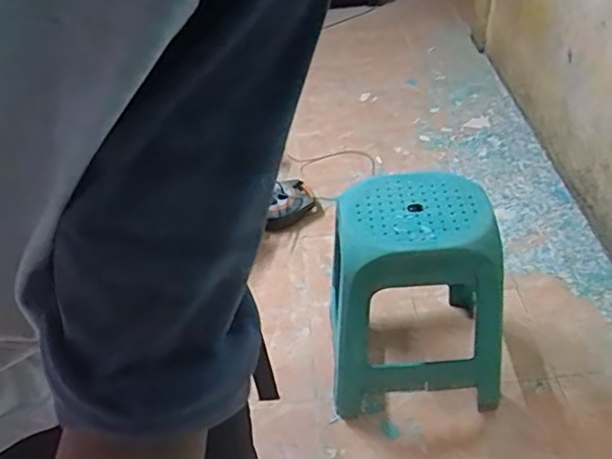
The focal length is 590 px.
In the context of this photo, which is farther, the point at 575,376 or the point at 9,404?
the point at 575,376

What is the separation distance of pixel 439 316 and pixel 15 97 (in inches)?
57.79

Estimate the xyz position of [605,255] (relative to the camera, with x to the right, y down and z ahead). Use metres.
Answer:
(0.831, 0.071, 1.635)

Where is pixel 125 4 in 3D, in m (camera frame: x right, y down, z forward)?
(-0.053, -0.066, 0.171)

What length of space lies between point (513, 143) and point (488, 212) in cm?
92.6

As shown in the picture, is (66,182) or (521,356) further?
(521,356)

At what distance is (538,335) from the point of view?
1.442 m

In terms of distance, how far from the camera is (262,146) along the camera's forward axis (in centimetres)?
22.0

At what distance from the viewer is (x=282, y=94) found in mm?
218

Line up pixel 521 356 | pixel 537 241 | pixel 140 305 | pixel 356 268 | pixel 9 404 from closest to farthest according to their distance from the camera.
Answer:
pixel 140 305, pixel 9 404, pixel 356 268, pixel 521 356, pixel 537 241

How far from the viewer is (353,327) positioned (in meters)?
1.183

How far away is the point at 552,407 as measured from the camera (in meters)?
1.384

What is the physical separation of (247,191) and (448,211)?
98.1 centimetres

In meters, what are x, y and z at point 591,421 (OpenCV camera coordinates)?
(0.655, 0.441, 1.353)

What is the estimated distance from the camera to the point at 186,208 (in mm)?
213

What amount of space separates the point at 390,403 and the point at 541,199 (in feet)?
2.781

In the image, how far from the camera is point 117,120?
0.190 meters

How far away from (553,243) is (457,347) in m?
0.451

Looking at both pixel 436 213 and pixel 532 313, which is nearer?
pixel 436 213

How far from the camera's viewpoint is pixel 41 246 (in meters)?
0.236

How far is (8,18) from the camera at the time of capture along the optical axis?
0.181 metres

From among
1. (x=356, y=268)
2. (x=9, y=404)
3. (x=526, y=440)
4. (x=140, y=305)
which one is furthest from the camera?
(x=526, y=440)
